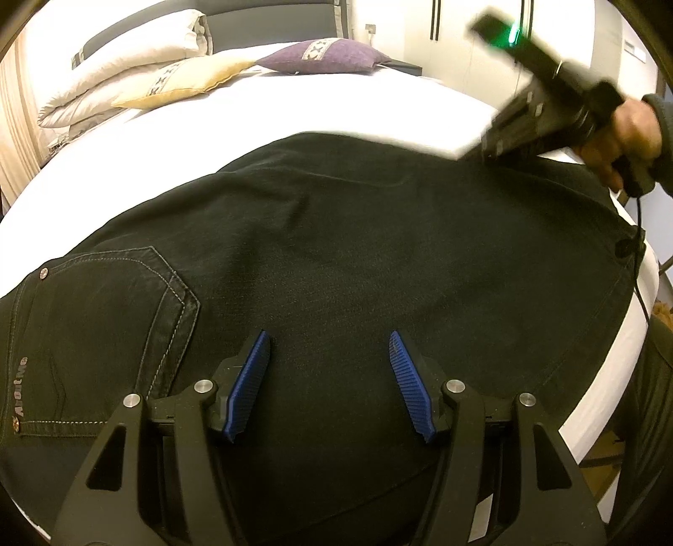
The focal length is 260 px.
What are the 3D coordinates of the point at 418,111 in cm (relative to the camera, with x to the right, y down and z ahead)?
(17.9, -34.2, 43.3)

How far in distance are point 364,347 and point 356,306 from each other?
0.074ft

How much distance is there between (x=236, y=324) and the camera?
0.12 m

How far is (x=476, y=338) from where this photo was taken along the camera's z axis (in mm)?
119

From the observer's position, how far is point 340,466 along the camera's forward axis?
3.37 inches

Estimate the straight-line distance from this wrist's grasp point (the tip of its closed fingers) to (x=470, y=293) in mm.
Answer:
86

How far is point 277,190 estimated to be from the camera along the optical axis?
185 millimetres

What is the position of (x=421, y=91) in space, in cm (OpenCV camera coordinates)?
(26.2, -54.0, 57.8)

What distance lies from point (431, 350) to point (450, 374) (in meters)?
0.02

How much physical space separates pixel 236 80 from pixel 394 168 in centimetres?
96.8

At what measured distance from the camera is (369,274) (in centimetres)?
14.5

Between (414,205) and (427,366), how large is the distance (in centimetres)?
13.3

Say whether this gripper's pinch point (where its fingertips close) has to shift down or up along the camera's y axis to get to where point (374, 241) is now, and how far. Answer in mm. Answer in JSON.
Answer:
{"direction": "up", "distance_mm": 57}

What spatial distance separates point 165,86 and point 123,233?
852 mm

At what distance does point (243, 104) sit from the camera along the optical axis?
1.576 ft

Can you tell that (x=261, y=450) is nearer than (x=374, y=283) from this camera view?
Yes

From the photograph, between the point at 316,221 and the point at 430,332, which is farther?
the point at 316,221

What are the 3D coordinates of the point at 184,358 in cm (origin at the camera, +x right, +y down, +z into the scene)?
(-7.2, 4.1, 10.7)

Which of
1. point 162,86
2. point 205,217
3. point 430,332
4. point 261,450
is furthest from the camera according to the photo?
point 162,86

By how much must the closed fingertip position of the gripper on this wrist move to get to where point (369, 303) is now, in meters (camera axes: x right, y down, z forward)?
(0.020, -0.021, 0.003)

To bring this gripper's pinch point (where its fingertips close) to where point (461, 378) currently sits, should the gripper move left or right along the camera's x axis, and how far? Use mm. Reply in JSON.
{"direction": "right", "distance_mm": 63}

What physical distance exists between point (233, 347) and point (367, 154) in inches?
7.98

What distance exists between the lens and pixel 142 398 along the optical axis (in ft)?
0.20

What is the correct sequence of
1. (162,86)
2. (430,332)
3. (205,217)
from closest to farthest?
1. (430,332)
2. (205,217)
3. (162,86)

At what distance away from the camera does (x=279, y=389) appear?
10.6cm

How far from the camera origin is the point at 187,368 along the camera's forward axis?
0.345 feet

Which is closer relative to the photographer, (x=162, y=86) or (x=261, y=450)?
(x=261, y=450)
